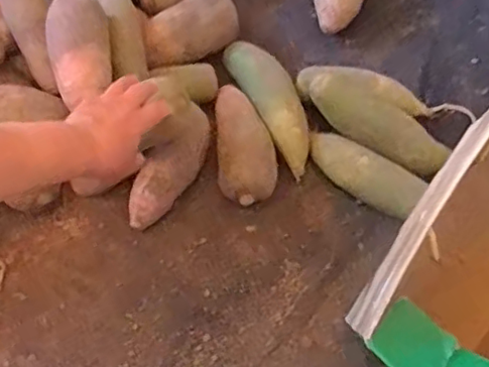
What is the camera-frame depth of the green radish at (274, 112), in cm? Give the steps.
Opposite edges: (227, 47), (305, 171)
Actual size across the line of sight ≈ 19.8 cm
Size in the image = √((305 − 227)² + (171 − 47)²) = 146 px
Focal length ≈ 610 px
Depth = focal length × actual size / size in the image = 610 × 19.8 / 146 = 82.7 cm
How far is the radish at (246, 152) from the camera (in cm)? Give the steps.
Opposite edges: (235, 86), (242, 206)
Actual size across the line of sight ≈ 16.0 cm
Size in the image = √((242 − 235)² + (206 − 86)²) = 120 px
Depth = focal length × actual size / size in the image = 610 × 16.0 / 120 = 81.3 cm
